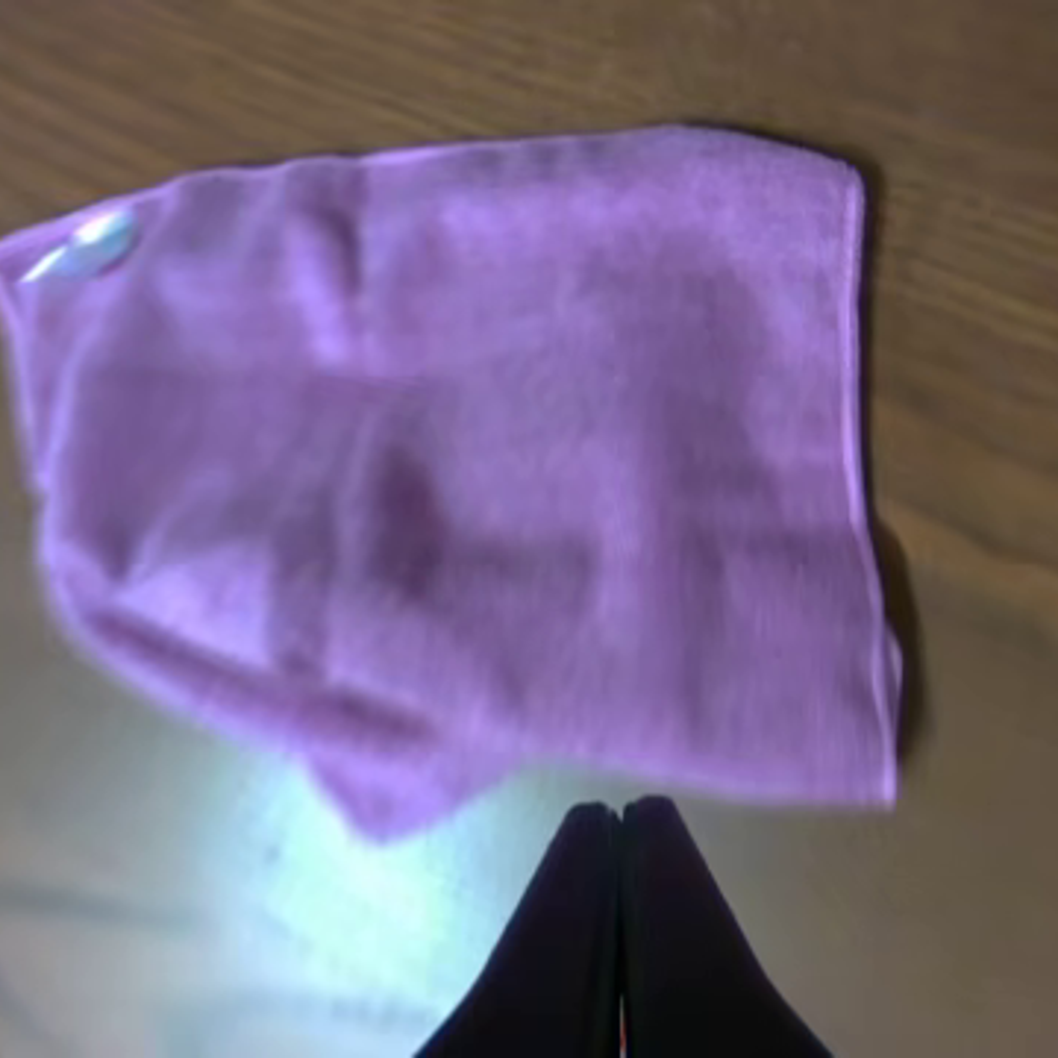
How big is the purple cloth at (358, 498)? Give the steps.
Physical span ≈ 25.4 cm
Edges: (39, 524), (856, 459)
Span in pixels = sqrt((856 - 39)^2 + (524 - 459)^2) = 820 px
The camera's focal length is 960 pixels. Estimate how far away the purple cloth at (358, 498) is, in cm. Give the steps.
Depth = focal length * physical span / span in pixels = 960 * 25.4 / 820 = 29.7 cm
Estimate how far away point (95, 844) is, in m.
0.317
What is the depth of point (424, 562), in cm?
27.2
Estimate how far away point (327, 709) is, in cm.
28.8
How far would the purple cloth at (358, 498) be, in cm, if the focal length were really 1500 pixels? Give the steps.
Depth = focal length * physical span / span in pixels = 1500 * 25.4 / 820 = 46.5 cm
